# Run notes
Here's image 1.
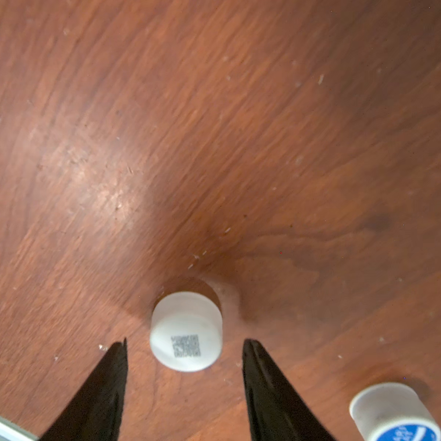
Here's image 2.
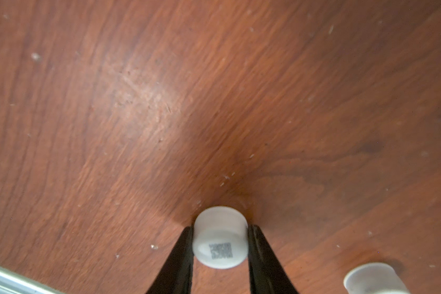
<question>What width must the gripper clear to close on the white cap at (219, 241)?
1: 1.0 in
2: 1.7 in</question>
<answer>1</answer>
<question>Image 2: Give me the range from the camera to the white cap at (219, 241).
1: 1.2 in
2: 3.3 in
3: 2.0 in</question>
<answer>2</answer>
